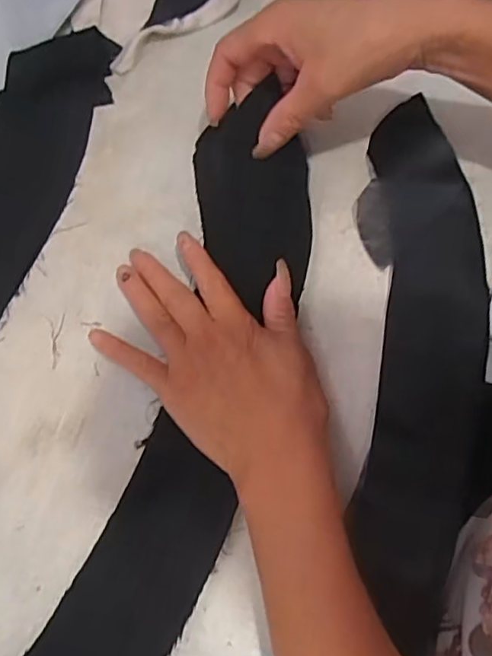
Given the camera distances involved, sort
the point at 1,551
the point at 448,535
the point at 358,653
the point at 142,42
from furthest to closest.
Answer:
1. the point at 448,535
2. the point at 142,42
3. the point at 1,551
4. the point at 358,653

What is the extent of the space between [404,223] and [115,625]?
0.969 ft

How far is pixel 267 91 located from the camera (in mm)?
377

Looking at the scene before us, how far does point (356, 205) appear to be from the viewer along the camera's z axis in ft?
1.299

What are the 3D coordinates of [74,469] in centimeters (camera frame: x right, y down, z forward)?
(-10.3, 8.5, 33.9)

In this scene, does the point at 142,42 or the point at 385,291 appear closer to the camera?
the point at 385,291

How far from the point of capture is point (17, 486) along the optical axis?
1.099 ft

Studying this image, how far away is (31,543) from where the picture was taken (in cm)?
32.6

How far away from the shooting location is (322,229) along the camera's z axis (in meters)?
0.400

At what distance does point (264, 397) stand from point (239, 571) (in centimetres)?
10.1

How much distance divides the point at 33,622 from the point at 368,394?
23.2 centimetres

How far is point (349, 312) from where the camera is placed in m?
0.373

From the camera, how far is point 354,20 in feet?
1.066

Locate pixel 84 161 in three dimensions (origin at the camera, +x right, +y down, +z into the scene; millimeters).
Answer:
(-115, -117, 409)

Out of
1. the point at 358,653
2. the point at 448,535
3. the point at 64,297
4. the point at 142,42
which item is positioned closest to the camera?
the point at 358,653

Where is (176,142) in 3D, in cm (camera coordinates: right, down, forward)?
(-5.0, -13.0, 41.2)

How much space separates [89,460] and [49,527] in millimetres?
43

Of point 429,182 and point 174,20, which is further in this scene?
point 174,20

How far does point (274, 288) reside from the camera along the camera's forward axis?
351 mm

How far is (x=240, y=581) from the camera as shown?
12.70 inches

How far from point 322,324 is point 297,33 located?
0.168m

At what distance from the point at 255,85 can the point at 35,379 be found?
9.09 inches
